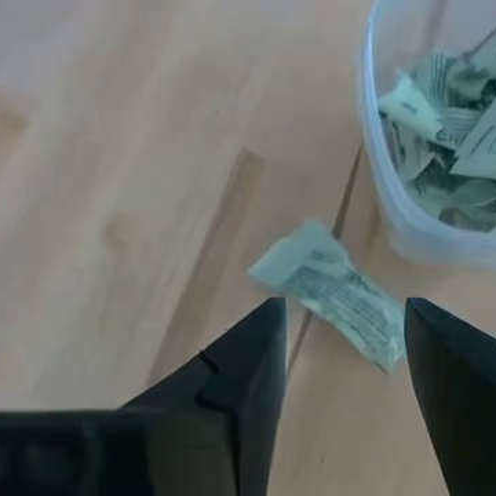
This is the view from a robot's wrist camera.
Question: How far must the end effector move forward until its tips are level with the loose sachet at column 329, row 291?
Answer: about 3.8 cm

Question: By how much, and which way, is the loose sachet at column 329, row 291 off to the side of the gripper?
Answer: left by 0.5 cm

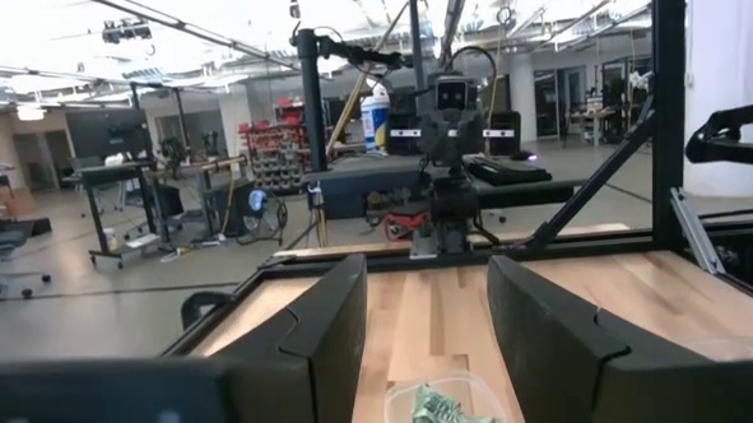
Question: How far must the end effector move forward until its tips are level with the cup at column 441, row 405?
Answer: about 14.0 cm

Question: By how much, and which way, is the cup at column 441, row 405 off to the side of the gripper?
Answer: right by 2.7 cm

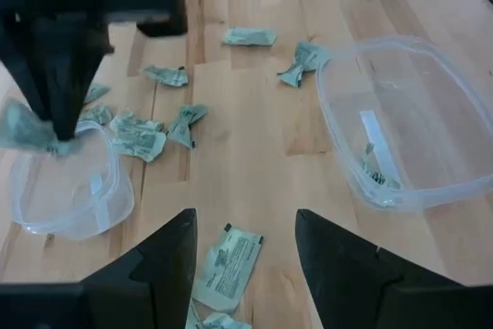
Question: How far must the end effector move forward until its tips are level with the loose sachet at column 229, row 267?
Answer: about 8.4 cm

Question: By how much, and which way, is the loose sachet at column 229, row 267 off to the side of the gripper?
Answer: left by 0.3 cm

